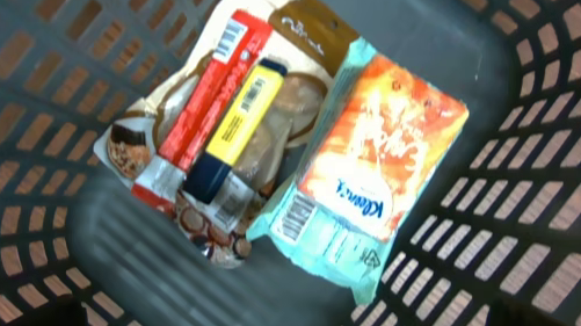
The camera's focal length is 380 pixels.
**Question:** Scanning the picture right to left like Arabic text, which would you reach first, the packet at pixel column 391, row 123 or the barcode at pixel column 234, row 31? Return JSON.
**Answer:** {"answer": "the packet"}

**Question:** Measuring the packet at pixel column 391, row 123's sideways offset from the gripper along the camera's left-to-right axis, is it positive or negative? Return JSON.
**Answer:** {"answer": "positive"}

